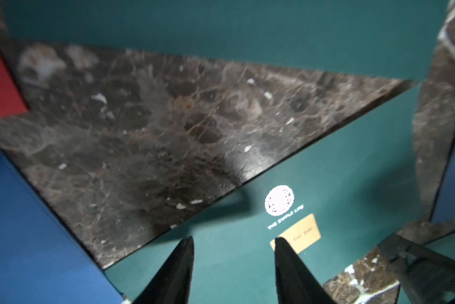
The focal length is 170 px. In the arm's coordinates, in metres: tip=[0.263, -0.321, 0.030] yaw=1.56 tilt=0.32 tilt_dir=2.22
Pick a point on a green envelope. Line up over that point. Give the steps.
Green envelope: pixel (350, 178)
Spot straight below the gripper: (224, 226)
Gap right in the picture ≈ 0.093 m
Gap up in the picture ≈ 0.021 m
Picture right, in the arm's axes = (cos(yaw), sin(yaw)) = (cos(1.56), sin(1.56)) = (0.011, 1.000)
Picture up, in the arm's axes = (-sin(yaw), cos(yaw)) = (-1.000, 0.011)
Move = gap right × picture right + gap up × picture up = 0.093 × (0.011, 1.000) + 0.021 × (-1.000, 0.011) = (-0.020, 0.093) m
Target = tip + move = (0.263, -0.321) + (-0.020, 0.093) = (0.243, -0.228) m
Distance to move = √((-0.020)² + 0.093²) = 0.095 m
Already lined up (within 0.02 m)? 0.095 ≥ 0.02, so no
